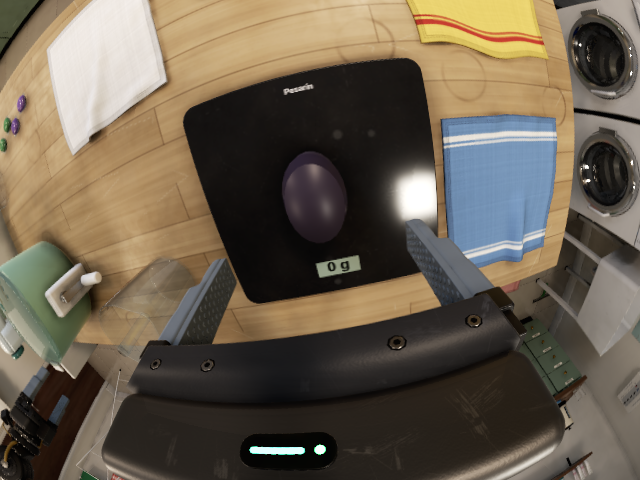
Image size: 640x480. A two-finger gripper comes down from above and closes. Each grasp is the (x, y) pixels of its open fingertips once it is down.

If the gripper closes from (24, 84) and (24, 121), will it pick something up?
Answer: Yes

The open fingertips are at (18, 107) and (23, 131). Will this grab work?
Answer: No

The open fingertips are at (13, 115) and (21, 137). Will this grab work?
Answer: Yes

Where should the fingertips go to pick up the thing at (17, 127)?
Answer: [[17, 114], [17, 139]]

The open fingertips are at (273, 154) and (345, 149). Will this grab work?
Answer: No

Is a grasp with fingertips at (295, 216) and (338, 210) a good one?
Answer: No

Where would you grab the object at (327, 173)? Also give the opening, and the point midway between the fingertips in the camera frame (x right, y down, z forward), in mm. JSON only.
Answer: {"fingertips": [[276, 197], [353, 194]], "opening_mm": 78, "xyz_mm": [-5, -45, 254]}

